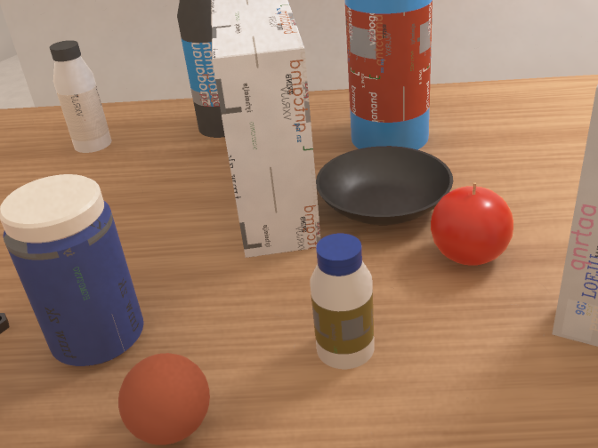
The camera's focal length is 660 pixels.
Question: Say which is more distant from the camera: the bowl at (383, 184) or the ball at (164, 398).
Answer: the bowl

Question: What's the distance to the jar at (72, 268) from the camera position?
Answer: about 44.4 cm

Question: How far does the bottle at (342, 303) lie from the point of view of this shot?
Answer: about 43.8 cm

